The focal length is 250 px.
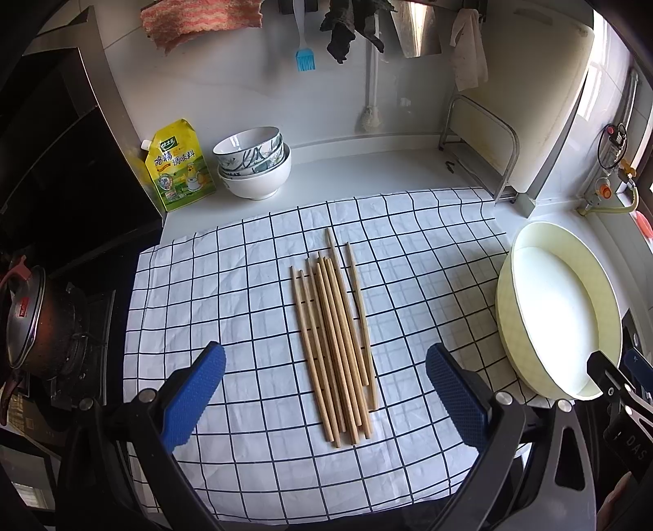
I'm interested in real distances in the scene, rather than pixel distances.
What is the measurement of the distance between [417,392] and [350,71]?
0.53 meters

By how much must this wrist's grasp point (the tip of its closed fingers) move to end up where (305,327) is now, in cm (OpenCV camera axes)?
(-2.5, 3.2, 17.9)

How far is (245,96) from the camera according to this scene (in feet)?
1.17

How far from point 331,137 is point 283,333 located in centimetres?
40.9

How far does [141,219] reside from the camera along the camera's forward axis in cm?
41.5

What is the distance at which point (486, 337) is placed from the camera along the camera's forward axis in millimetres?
284

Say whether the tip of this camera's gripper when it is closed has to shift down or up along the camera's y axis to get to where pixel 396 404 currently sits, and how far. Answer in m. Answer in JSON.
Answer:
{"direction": "down", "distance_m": 0.117}

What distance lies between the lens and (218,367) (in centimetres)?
9.9

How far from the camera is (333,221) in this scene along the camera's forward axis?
39.3 centimetres

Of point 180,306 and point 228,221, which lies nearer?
point 180,306

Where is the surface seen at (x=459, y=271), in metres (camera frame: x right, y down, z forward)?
(0.202, -0.004, 0.341)

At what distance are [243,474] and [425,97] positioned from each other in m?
0.72

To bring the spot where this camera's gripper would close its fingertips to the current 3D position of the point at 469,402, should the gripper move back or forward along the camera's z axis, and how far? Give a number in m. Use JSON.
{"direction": "back", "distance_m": 0.064}

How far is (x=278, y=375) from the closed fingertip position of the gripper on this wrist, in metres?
0.18

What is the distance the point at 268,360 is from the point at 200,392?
21.8 cm

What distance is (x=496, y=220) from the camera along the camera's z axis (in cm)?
39.3

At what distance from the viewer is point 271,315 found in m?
0.32

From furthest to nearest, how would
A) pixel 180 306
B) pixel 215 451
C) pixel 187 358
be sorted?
pixel 180 306 → pixel 187 358 → pixel 215 451

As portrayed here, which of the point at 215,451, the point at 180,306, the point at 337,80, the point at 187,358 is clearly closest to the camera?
the point at 215,451

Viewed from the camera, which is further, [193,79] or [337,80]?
[337,80]

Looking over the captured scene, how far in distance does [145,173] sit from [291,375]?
0.46 metres

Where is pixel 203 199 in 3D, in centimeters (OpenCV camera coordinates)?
(-26.0, -15.9, 46.9)

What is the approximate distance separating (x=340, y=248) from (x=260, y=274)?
0.12 meters

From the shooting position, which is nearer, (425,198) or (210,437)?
(210,437)

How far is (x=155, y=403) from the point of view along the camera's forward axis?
0.06m

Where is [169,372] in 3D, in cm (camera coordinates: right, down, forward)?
(-21.8, 13.7, 27.9)

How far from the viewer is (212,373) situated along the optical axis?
94mm
